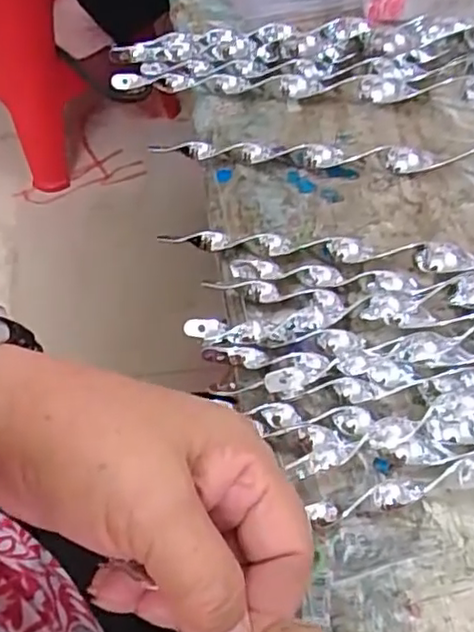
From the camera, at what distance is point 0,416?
185 mm

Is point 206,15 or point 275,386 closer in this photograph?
point 275,386

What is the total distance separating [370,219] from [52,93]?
3.791 ft

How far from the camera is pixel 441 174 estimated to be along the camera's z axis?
43.7 centimetres

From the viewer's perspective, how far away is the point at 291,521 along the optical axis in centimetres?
19.8

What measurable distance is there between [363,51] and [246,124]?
0.342ft

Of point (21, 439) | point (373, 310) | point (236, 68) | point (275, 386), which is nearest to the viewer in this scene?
point (21, 439)

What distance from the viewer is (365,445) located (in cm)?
29.7

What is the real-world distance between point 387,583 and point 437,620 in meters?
0.024

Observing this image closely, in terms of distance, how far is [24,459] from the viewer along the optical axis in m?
0.179

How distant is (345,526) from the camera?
0.298 m

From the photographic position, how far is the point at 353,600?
0.917 ft

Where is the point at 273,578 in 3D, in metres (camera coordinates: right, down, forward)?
(0.011, 0.081, 0.200)

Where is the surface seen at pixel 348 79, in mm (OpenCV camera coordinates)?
(81, -173, 469)

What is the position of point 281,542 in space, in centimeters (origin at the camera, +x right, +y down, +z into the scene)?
(1.4, 6.9, 19.7)

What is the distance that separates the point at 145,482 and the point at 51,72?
1.312 metres

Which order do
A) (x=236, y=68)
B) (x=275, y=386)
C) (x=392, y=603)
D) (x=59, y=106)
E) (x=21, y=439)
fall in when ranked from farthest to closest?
(x=59, y=106), (x=236, y=68), (x=275, y=386), (x=392, y=603), (x=21, y=439)

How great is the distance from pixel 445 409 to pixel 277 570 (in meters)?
0.145

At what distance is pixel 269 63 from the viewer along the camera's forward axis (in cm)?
48.1

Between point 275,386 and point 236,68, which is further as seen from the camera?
point 236,68

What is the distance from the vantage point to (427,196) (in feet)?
1.398

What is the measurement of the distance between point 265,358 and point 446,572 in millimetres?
131

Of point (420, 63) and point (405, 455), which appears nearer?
point (405, 455)
